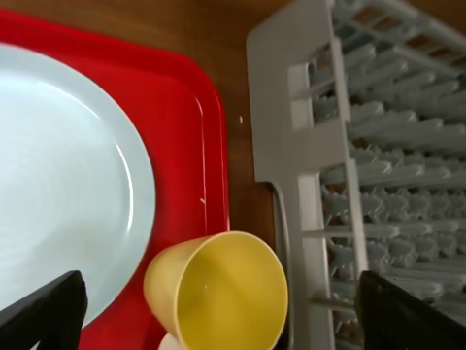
The vertical component of the red serving tray at (152,81)'s offset from the gripper axis, in the wrist image, is 3 cm up.
In the gripper's forward direction, the gap from the tips to the small yellow plastic cup at (216,288) measures 10 cm.
I need to move sideways to line up with the red serving tray at (152,81), and the move is 6 cm left.
Measured from the camera, the red serving tray at (152,81) is 26 cm away.
